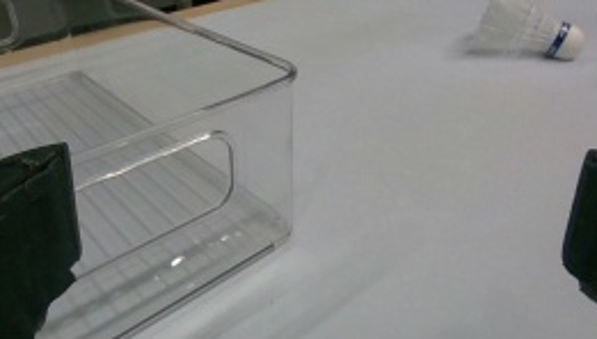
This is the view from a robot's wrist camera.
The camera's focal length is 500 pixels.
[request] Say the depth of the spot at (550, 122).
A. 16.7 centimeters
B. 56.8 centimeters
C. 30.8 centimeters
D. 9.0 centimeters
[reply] C
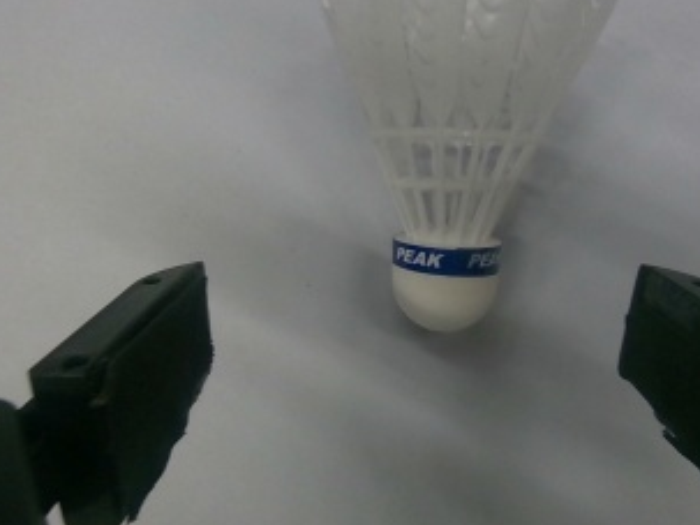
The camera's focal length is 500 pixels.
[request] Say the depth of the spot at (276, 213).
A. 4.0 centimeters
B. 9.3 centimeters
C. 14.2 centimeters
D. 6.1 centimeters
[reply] C
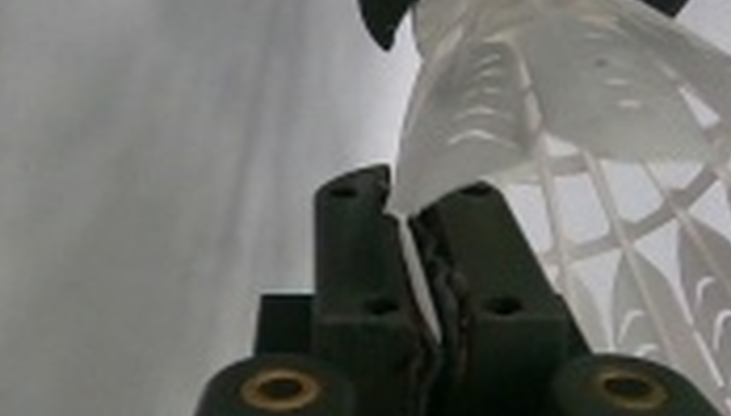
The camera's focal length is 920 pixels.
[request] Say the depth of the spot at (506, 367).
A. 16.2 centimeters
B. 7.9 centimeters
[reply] B
